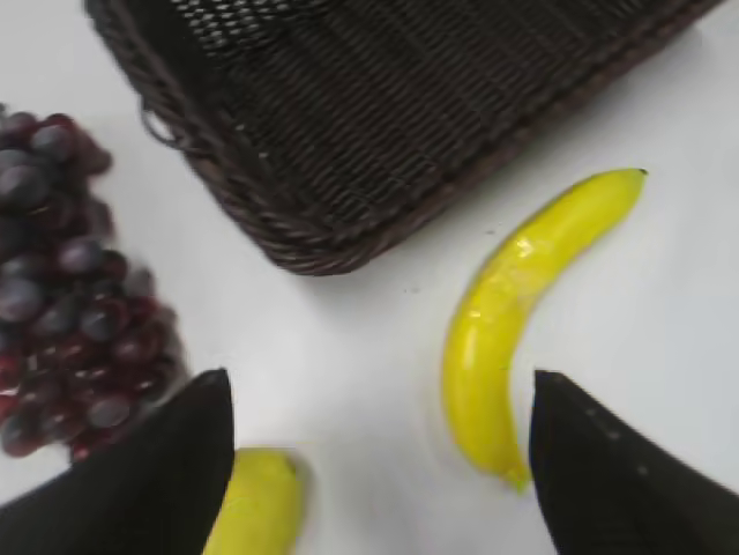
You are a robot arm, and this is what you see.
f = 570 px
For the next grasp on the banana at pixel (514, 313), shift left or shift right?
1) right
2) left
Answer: 1
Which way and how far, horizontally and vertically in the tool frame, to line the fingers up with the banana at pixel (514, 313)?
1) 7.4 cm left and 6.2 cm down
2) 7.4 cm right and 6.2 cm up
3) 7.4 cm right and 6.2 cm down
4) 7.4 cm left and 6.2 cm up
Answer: 3
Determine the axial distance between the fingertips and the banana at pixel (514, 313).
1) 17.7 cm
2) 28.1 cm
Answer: 1
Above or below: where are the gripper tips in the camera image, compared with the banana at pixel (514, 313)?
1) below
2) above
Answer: 1
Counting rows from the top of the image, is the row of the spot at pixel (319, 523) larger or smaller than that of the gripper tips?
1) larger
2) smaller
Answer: 1
